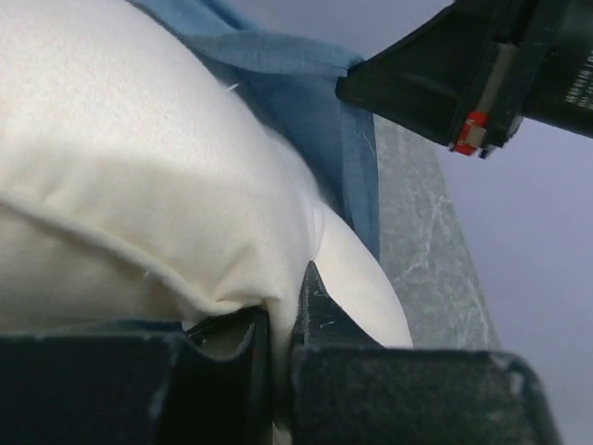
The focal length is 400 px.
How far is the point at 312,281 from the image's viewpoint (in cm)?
11.9

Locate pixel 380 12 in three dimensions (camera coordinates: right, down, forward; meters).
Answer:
(0.140, -0.350, 0.662)

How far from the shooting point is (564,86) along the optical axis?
162mm

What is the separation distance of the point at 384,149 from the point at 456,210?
249mm

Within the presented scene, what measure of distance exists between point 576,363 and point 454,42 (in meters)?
0.707

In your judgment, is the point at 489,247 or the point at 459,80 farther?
the point at 489,247

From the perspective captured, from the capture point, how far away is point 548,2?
152mm

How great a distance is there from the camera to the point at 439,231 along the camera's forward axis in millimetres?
771

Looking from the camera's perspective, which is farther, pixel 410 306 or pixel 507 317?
pixel 507 317

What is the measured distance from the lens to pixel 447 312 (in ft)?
2.196

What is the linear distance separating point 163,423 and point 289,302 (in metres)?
0.067

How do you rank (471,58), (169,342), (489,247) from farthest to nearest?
1. (489,247)
2. (471,58)
3. (169,342)

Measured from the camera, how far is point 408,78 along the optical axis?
0.210 m

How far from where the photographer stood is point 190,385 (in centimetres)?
4.0

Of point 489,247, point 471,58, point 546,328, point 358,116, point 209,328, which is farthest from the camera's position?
point 489,247

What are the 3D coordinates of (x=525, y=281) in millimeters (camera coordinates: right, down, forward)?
(436, 113, 750)

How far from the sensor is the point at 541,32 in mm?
155

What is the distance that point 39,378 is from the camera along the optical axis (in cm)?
3.2

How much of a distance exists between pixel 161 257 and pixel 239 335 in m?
0.029

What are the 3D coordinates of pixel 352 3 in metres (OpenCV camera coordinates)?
(0.090, -0.352, 0.638)

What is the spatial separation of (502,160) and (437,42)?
72.7 cm

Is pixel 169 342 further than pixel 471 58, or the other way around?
pixel 471 58
